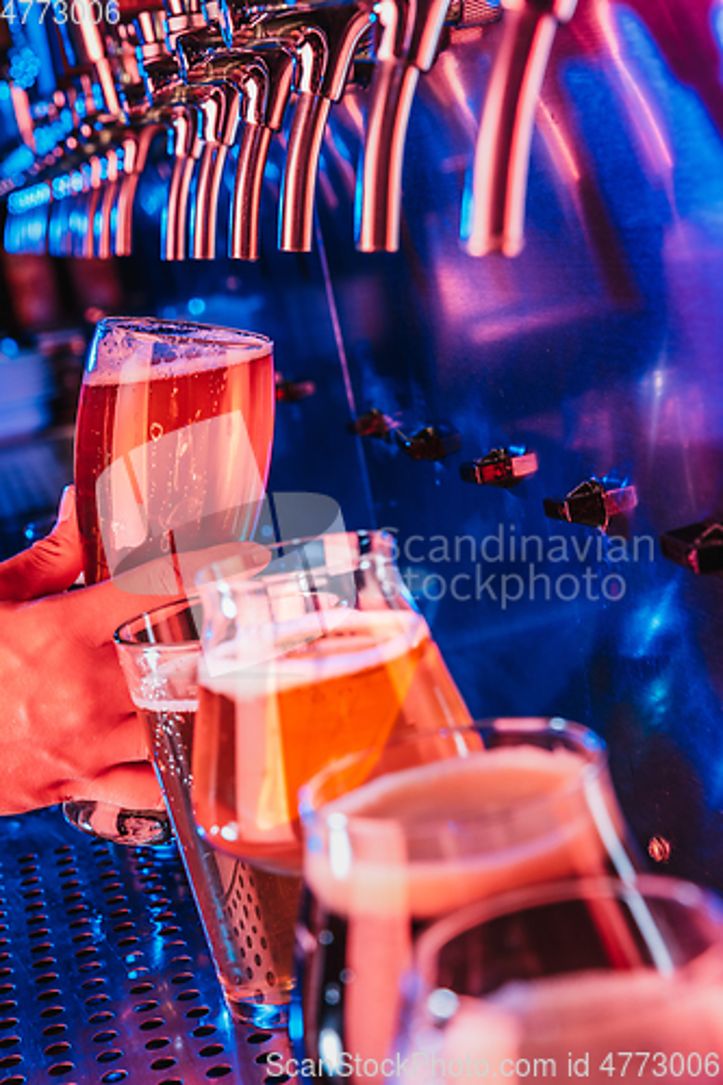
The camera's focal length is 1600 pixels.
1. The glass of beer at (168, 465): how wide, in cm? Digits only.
7.4
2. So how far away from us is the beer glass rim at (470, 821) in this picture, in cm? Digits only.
35.0
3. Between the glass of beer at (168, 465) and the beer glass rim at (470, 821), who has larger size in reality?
glass of beer
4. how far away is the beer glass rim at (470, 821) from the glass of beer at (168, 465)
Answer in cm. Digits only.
30.7
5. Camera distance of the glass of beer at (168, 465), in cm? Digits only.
62.6
